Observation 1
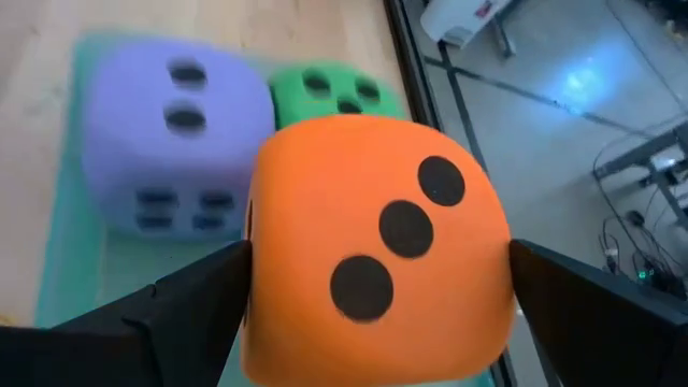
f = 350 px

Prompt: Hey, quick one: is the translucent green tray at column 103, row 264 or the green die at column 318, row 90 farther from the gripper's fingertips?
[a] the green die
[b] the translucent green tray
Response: b

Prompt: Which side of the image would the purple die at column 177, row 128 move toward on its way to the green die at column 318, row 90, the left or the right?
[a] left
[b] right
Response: b

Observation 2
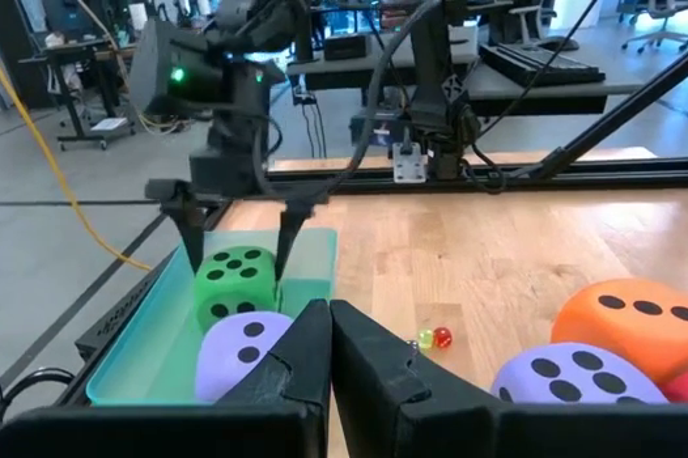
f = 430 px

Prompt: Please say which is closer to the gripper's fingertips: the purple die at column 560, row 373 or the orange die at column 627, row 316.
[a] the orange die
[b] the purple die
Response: b

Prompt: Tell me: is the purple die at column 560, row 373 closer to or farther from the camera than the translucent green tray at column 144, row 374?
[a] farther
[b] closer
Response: b

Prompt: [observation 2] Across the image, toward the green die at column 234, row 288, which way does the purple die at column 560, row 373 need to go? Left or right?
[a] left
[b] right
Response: a

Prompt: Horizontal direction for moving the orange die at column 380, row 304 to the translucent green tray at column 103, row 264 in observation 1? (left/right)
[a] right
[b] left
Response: b

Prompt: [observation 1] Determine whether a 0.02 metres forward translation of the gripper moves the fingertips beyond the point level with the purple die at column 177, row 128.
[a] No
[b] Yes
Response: a

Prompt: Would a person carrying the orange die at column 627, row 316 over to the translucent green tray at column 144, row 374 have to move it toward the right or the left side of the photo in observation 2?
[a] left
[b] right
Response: a

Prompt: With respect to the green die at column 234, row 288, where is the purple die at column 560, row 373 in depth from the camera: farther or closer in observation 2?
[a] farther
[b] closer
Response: b

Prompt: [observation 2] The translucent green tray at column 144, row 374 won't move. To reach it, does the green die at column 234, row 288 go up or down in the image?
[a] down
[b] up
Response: a

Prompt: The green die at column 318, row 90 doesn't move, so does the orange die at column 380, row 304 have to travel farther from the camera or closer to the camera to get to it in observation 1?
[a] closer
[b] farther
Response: b

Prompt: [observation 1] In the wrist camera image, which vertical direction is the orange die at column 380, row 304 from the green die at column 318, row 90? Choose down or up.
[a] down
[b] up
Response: a

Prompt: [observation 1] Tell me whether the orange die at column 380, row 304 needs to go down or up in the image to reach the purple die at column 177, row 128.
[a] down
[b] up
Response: b

